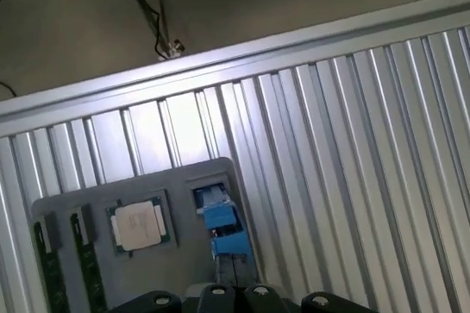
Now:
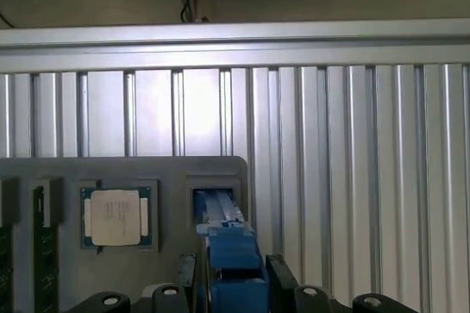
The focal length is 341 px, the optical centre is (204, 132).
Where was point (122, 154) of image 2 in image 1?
[131, 175]
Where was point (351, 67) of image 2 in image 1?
[297, 68]
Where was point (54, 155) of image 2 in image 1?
[79, 188]
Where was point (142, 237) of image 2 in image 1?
[162, 236]
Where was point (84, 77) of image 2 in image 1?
[88, 121]
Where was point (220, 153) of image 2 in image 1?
[209, 158]
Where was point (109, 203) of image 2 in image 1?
[130, 216]
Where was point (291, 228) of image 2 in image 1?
[278, 204]
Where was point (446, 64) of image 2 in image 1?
[371, 48]
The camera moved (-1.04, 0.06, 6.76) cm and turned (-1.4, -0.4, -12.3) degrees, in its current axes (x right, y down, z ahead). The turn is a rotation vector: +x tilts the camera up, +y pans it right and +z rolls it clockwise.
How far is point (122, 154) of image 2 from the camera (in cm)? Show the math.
Same point in image 1: (131, 175)
Lens distortion: small
Corrected for the turn = (131, 175) rotated by (1.4, 0.4, 12.3) degrees = (127, 150)
Disparity in x = 127 - 122 = 5 px, too small to triangulate
Depth by eye: about 27.7 cm
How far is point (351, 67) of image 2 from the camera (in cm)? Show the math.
Same point in image 1: (297, 68)
Lens distortion: small
Corrected for the turn = (297, 68) rotated by (1.4, 0.4, 12.3) degrees = (312, 81)
Disparity in x = 312 - 351 = -39 px
Pixels from centre = 312 - 204 = 108 px
Depth = (focal length * move right - pixels from centre * move ahead) / disparity = (341 * (-1.04) - 108 * 6.76) / (-39) = (-354.64 - 730.08) / (-39) = -1084.72 / (-39) = 27.8 cm
